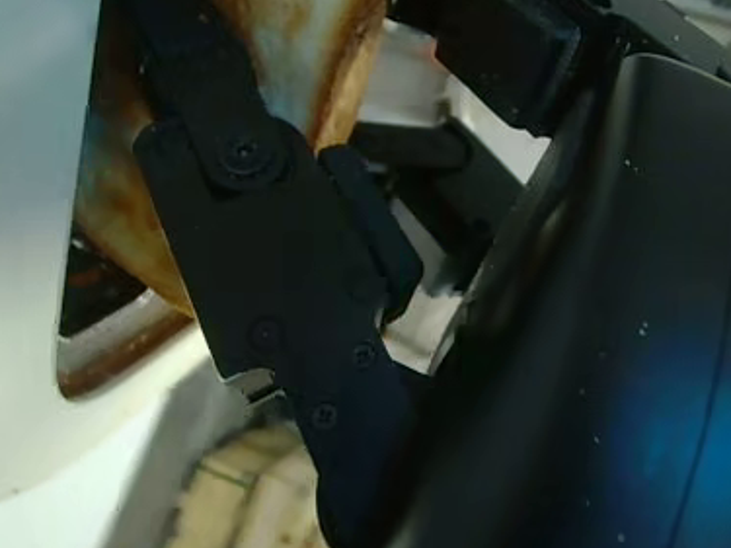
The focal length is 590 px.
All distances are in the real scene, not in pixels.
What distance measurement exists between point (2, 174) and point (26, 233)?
1.1cm

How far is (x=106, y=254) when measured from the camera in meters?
0.13

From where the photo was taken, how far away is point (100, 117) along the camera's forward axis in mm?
107

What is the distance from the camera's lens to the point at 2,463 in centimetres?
11.6

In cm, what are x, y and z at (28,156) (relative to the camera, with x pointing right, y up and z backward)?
(-4.7, 1.7, -8.7)

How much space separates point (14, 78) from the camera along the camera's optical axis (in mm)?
79

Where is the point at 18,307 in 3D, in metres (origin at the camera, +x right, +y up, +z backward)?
(-0.053, -0.005, -0.099)

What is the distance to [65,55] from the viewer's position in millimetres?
82

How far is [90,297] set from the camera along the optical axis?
0.13 meters

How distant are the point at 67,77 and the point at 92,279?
56 millimetres

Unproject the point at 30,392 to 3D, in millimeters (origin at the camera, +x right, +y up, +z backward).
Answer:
(-57, -20, -113)

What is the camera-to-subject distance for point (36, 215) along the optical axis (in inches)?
3.65

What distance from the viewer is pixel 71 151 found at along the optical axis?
9.2 centimetres

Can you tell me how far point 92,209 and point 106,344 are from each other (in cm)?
3.1

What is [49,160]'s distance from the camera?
90mm
